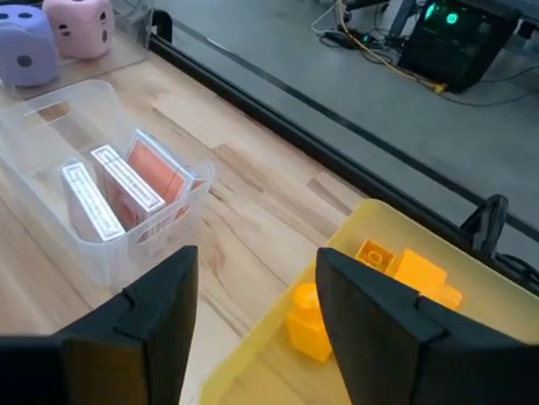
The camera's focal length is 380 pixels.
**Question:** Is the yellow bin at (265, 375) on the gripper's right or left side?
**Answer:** right

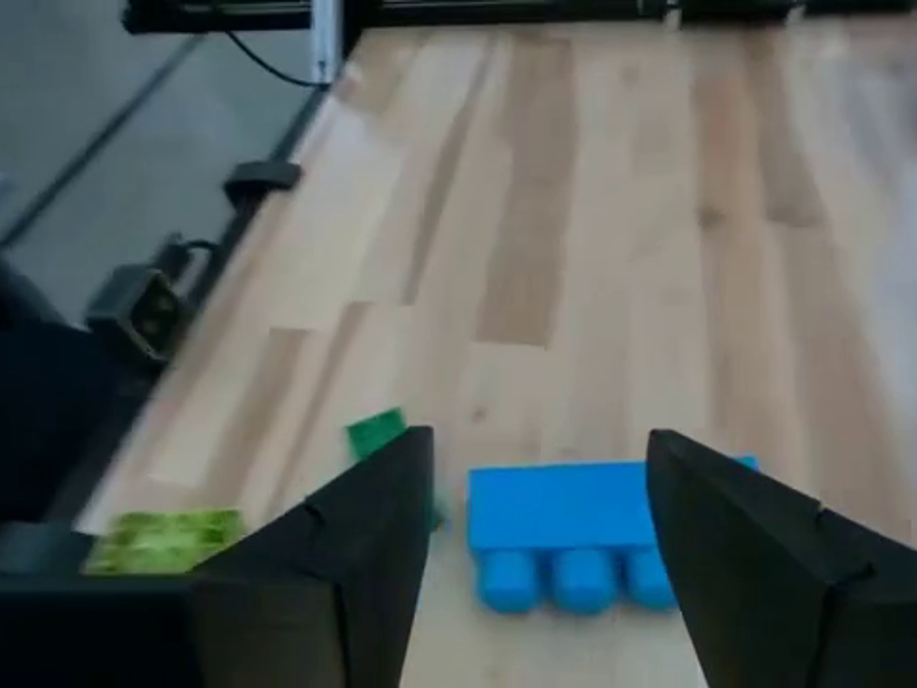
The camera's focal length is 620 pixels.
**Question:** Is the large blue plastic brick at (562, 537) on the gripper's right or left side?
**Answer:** right

